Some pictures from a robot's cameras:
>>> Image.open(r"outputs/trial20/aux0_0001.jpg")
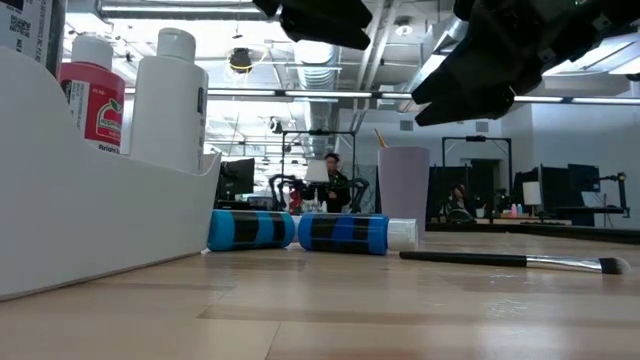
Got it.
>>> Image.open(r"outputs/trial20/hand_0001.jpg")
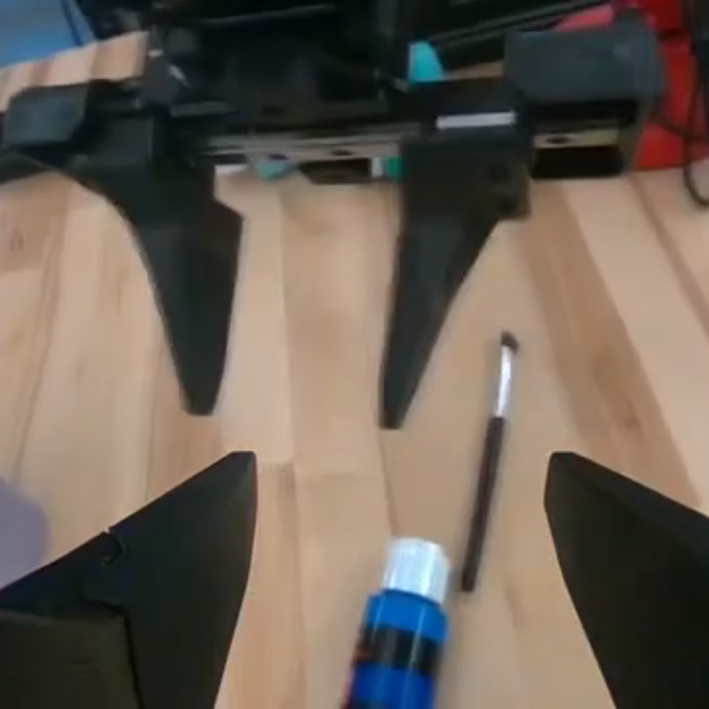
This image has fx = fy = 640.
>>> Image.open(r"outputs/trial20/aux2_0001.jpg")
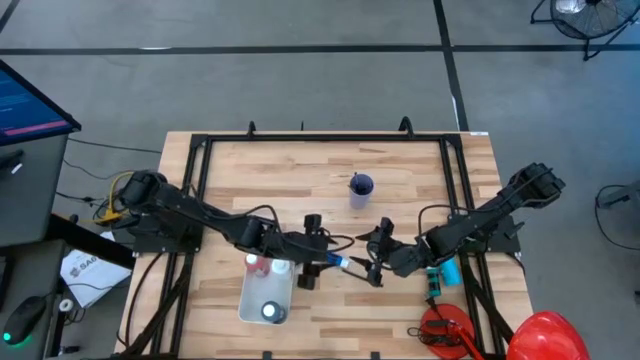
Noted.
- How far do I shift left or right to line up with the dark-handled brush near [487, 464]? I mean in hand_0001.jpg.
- Right 5.0cm
